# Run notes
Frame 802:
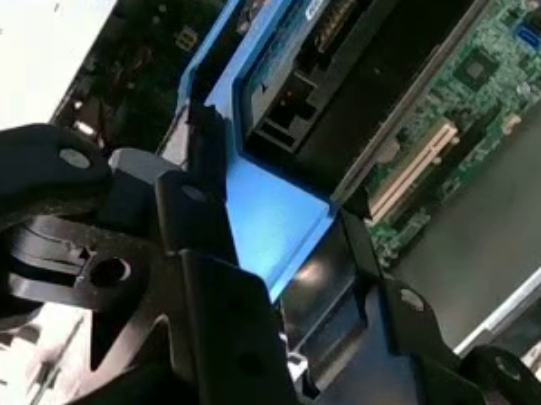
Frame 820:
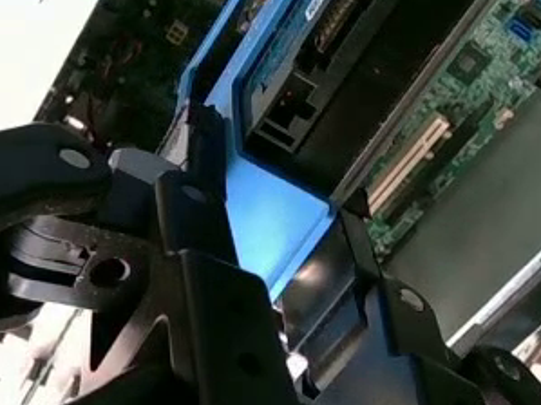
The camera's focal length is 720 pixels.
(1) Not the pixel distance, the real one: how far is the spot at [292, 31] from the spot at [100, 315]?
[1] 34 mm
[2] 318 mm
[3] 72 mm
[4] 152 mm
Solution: 3
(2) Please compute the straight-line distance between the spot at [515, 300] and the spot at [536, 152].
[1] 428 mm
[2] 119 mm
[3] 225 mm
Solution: 2
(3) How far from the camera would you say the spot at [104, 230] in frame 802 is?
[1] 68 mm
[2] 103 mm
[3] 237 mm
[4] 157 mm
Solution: 2
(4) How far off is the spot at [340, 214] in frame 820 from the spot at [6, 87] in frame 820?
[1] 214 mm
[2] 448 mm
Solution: 1
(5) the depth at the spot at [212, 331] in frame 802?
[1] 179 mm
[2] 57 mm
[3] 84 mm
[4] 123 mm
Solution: 3
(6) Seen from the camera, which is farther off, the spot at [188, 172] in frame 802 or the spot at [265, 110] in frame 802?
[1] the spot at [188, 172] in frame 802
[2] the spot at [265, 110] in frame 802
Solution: 2
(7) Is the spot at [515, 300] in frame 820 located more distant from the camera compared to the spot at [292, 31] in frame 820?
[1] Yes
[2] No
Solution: 1
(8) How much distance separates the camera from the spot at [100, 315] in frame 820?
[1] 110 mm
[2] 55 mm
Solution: 1
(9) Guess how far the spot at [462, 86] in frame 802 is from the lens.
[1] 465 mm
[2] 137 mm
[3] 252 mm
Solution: 1
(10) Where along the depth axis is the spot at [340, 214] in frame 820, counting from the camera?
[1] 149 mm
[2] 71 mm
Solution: 1
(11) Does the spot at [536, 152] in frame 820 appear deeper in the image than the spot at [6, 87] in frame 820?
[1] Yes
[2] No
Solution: 1
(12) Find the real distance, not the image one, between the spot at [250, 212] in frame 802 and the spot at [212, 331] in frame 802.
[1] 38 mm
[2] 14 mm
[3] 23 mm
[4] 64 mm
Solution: 4
